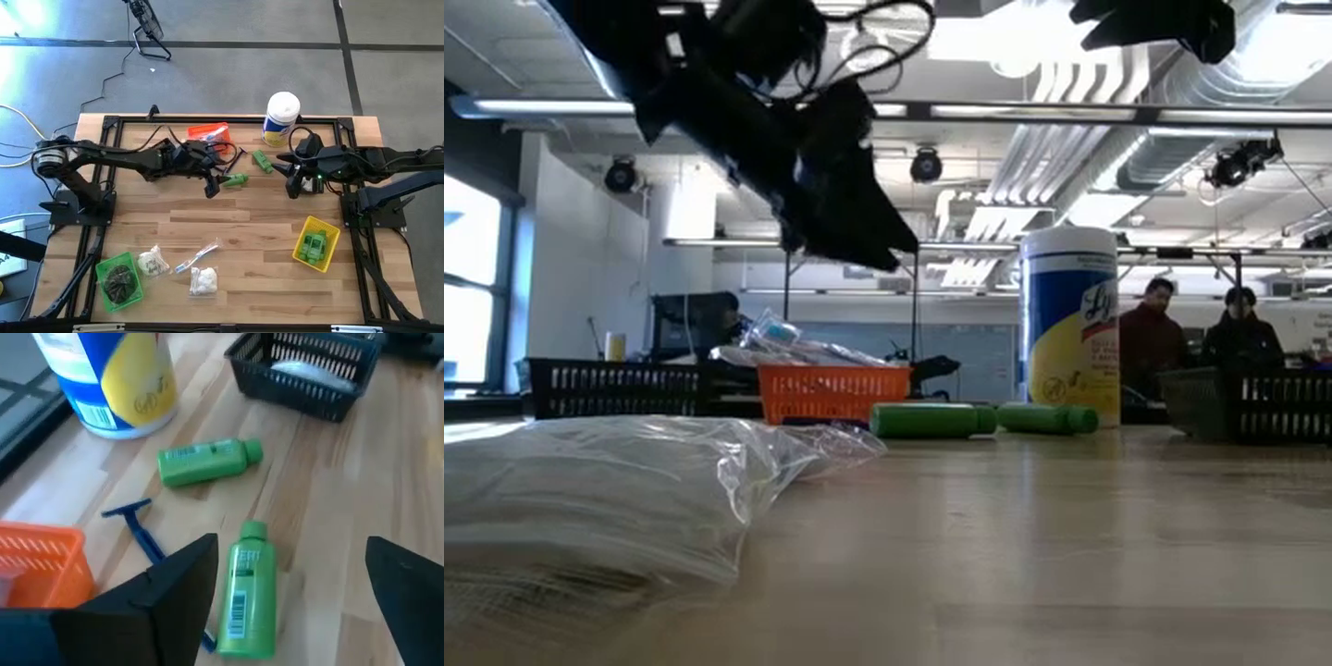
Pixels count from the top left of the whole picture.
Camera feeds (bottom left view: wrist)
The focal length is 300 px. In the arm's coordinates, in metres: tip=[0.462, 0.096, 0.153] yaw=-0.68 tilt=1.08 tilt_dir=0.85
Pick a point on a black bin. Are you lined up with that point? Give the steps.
Black bin: at (306, 371)
Where the gripper would land if lowered vertically: (271, 647)
Error right in the picture ≈ 0.037 m
Error up in the picture ≈ 0.264 m
Picture right, in the arm's axes = (cos(yaw), sin(yaw)) = (cos(-0.68), sin(-0.68)) = (0.778, -0.629)
Picture up, in the arm's axes = (-sin(yaw), cos(yaw)) = (0.629, 0.778)
Move = error right · picture right + error up · picture up = 0.037 · (0.778, -0.629) + 0.264 · (0.629, 0.778) = (0.195, 0.182) m
New position = tip + move = (0.462, 0.096) + (0.195, 0.182) = (0.657, 0.278) m
Length of the move = √(0.195² + 0.182²) = 0.267 m
Lined up (within 0.02 m)? 0.267 ≥ 0.02, so no
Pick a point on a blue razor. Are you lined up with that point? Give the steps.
Blue razor: at (140, 528)
Where the gripper would land if lowered vertically: (271, 647)
Error right in the picture ≈ -0.109 m
Error up in the picture ≈ 0.092 m
Picture right, in the arm's axes = (cos(yaw), sin(yaw)) = (cos(-0.68), sin(-0.68)) = (0.778, -0.629)
Picture up, in the arm's axes = (-sin(yaw), cos(yaw)) = (0.629, 0.778)
Move = error right · picture right + error up · picture up = -0.109 · (0.778, -0.629) + 0.092 · (0.629, 0.778) = (-0.027, 0.140) m
New position = tip + move = (0.462, 0.096) + (-0.027, 0.140) = (0.435, 0.236) m
Length of the move = √((-0.027)² + 0.140²) = 0.143 m
Lined up (within 0.02 m)? 0.143 ≥ 0.02, so no
